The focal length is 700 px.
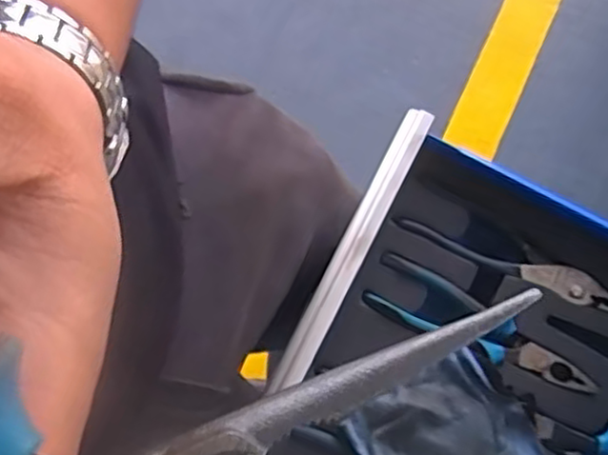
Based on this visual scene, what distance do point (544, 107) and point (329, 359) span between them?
1.07m

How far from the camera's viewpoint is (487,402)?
54.7cm

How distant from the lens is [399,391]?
0.54m

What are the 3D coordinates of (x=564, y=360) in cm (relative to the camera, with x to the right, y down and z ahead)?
(21.3, 10.9, 56.6)

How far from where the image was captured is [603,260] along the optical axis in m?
0.59

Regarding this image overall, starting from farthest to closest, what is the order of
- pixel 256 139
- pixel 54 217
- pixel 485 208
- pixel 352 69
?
1. pixel 352 69
2. pixel 485 208
3. pixel 256 139
4. pixel 54 217

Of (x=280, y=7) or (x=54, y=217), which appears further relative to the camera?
(x=280, y=7)

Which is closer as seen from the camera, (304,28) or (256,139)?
(256,139)

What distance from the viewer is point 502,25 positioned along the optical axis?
144.8 centimetres

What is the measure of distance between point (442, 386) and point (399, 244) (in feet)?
0.40

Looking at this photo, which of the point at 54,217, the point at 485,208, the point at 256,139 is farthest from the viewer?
the point at 485,208

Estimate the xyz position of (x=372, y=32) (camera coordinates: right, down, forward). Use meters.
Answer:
(0.136, -0.389, 1.400)

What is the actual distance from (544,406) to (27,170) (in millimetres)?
522

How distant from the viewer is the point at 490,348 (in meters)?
0.56

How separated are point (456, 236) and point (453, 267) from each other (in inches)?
1.08

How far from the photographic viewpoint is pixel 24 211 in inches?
4.83

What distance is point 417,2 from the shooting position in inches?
57.40

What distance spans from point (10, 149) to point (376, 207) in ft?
1.48

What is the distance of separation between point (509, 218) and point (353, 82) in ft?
2.89

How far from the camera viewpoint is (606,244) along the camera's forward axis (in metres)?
0.59

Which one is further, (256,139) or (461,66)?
(461,66)

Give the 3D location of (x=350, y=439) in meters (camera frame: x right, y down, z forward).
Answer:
(0.036, 0.164, 0.534)

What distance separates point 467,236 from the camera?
591 millimetres
